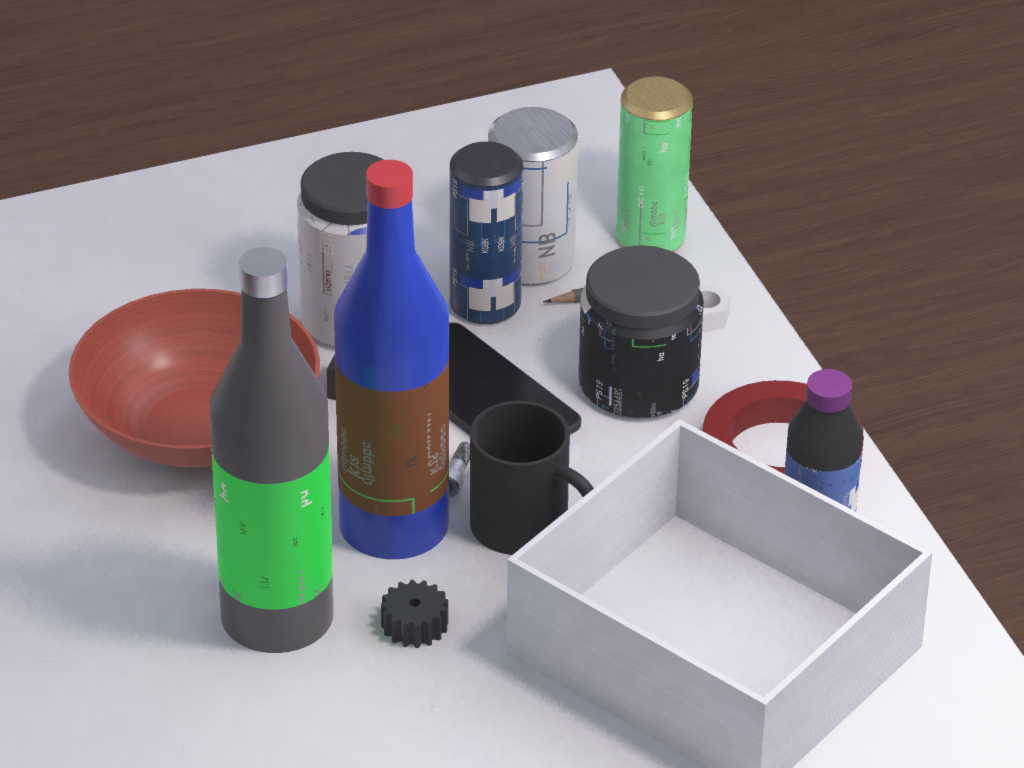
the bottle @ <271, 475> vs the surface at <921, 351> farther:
surface at <921, 351>
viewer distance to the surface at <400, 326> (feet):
8.1
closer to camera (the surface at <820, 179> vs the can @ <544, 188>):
can @ <544, 188>
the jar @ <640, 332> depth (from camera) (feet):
8.7
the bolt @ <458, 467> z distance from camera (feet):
8.7
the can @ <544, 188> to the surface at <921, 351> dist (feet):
4.7
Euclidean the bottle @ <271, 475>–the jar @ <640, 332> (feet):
1.2
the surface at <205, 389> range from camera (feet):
8.9
